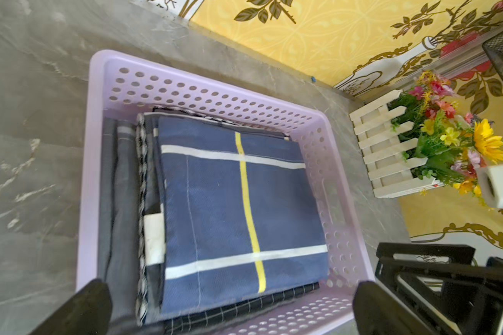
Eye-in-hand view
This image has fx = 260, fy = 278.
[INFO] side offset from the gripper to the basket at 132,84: left by 10 centimeters
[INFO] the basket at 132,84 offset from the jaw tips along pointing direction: 20 centimeters
